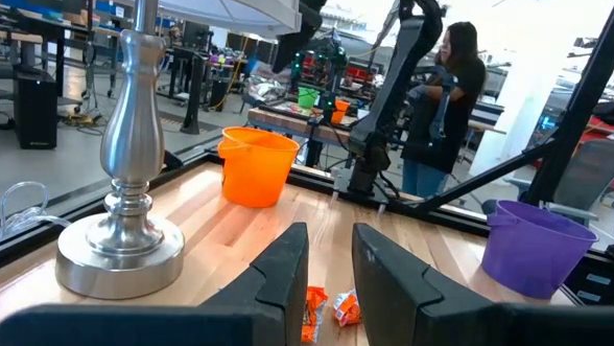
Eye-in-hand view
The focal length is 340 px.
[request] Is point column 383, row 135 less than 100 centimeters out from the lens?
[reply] yes
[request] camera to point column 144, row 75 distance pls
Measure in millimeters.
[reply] approximately 316 millimeters
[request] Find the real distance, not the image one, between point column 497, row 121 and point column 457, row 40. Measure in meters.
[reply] approximately 3.344 meters
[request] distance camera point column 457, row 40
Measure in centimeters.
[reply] approximately 206.8 centimeters
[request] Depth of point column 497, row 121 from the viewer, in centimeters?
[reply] approximately 487.5 centimeters
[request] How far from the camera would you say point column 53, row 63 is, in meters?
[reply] approximately 4.061 meters
